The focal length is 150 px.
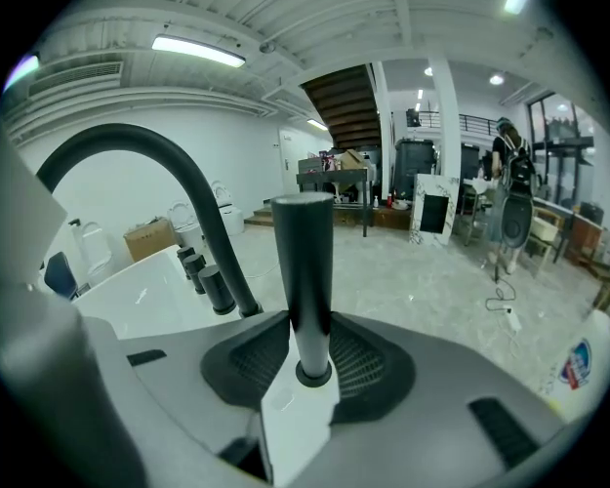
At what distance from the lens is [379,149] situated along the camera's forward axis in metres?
2.366

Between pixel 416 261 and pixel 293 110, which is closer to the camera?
pixel 416 261

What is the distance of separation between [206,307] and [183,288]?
0.143 m

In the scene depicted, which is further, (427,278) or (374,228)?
(374,228)

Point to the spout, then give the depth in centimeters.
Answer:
(187, 174), 10.4 centimeters

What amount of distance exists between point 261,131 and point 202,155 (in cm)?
165.0

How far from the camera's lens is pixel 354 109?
2309mm

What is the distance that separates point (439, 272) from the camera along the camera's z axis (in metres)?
0.991

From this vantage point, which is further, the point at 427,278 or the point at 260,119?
the point at 260,119

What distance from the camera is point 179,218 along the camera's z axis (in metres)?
1.859

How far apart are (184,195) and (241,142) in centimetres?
166.7

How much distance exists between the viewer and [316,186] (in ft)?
7.854

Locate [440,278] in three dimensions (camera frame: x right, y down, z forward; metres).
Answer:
(1.110, 0.289, 0.927)

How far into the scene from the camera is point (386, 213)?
6.297ft

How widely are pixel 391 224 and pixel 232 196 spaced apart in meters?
2.986

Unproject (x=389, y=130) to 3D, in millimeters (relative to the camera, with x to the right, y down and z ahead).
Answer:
(1484, -2011, 1971)

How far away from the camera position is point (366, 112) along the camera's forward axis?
2344 mm

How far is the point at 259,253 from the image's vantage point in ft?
5.727
